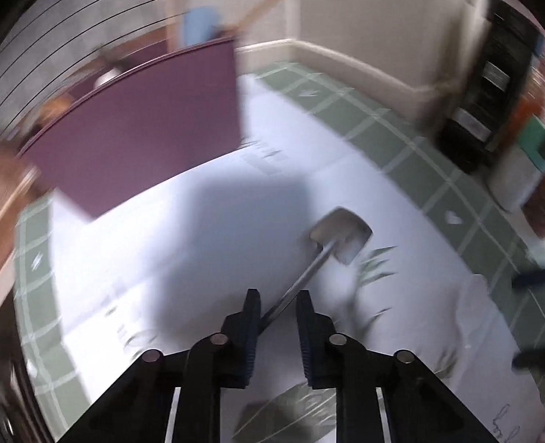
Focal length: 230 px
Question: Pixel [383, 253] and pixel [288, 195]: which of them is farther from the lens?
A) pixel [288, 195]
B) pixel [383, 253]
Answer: A

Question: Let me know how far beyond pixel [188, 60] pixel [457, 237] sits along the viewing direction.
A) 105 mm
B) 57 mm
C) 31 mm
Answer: C

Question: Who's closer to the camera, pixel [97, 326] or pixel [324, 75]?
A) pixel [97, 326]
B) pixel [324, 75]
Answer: A

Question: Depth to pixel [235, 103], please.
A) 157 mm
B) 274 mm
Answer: A

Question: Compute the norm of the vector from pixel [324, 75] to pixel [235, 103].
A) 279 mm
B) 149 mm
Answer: B

